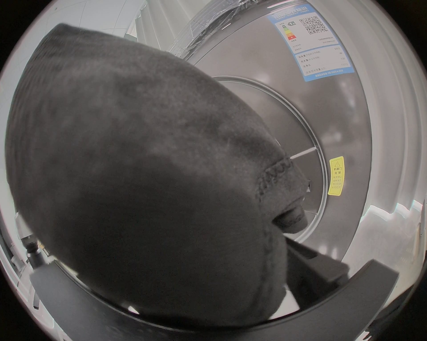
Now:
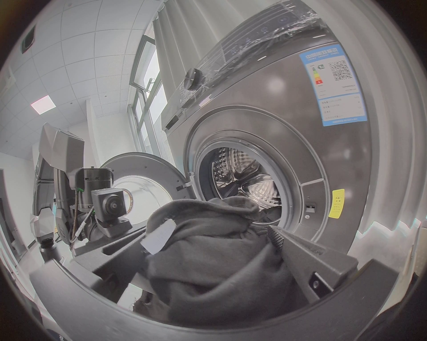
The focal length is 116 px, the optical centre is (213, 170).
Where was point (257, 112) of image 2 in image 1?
[230, 81]
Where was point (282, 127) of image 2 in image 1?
[259, 92]
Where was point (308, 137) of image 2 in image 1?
[290, 98]
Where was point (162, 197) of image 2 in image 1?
hidden
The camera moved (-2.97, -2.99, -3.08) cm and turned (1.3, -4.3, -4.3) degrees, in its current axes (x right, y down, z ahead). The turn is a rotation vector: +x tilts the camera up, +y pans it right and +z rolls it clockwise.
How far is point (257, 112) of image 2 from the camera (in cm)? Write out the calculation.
Same point in image 1: (230, 81)
Lens distortion: too large to triangulate
Estimated depth ~ 18.1 cm
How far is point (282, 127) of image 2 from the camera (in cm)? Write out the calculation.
Same point in image 1: (259, 92)
Lens distortion: too large to triangulate
Estimated depth ~ 16.1 cm
